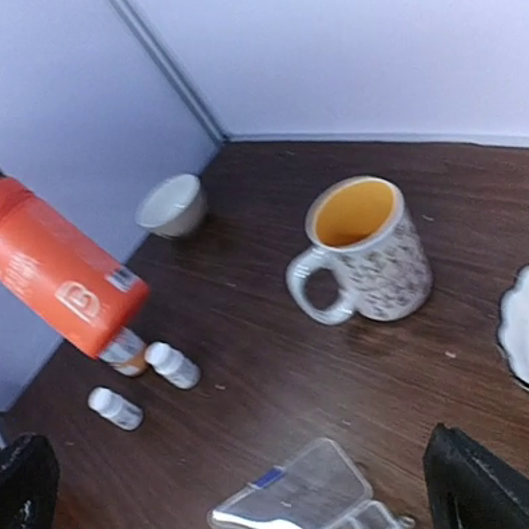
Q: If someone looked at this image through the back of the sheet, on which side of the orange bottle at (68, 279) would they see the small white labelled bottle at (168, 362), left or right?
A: left
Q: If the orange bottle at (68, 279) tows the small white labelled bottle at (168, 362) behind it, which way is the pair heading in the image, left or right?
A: left
